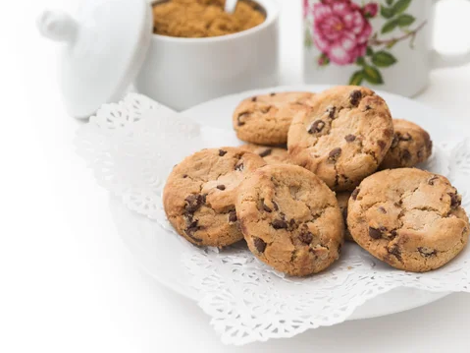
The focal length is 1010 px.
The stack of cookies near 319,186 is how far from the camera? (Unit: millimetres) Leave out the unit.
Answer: 546
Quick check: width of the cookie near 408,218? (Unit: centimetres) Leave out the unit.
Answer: 6
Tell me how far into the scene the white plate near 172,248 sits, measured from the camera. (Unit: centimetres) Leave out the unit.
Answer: 54
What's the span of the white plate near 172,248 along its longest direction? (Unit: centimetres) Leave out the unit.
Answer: 19
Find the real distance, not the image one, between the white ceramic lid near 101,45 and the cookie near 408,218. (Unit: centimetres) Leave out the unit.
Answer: 26
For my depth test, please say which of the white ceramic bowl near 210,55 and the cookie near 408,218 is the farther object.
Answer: white ceramic bowl
